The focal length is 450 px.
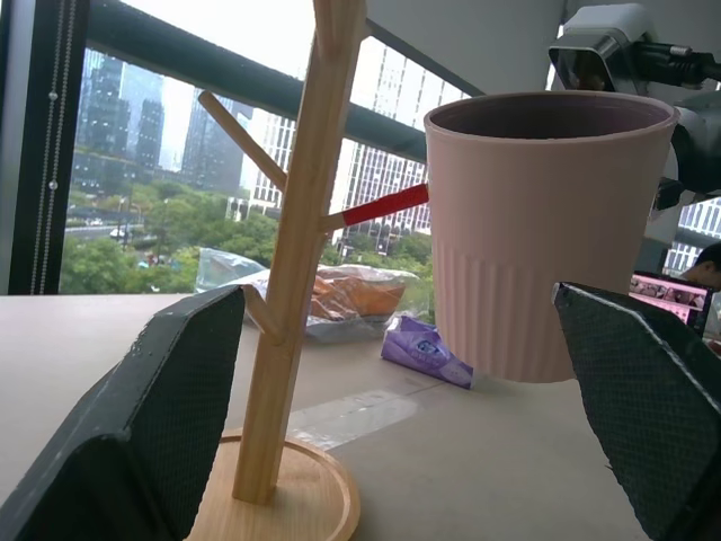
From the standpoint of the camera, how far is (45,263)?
2.195 feet

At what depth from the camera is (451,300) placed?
204 millimetres

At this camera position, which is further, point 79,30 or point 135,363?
point 79,30

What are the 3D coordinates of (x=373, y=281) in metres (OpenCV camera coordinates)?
(0.019, 0.014, 0.711)

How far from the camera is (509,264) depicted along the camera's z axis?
0.164 meters

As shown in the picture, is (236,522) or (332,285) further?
(332,285)

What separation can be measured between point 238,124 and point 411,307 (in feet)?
1.892

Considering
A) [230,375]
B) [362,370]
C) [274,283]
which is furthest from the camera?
[362,370]

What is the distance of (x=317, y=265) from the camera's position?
0.238 m

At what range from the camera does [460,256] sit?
0.185 meters

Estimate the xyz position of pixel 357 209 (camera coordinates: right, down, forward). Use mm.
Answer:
(-2, -32, 227)

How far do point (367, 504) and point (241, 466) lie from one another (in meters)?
0.085

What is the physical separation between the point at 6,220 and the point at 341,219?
2.302 ft

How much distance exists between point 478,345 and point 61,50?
76.1 centimetres

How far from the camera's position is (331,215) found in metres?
0.227

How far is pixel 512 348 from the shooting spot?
17.9cm

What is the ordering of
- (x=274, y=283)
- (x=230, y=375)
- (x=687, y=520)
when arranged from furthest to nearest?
(x=274, y=283) > (x=230, y=375) > (x=687, y=520)

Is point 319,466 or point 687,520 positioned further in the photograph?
point 319,466

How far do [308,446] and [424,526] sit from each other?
0.305 feet

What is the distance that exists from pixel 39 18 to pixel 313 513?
748 mm

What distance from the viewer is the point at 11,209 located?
658mm

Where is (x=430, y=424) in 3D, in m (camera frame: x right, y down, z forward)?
(0.066, 0.144, 0.422)

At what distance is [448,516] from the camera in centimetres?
28.5
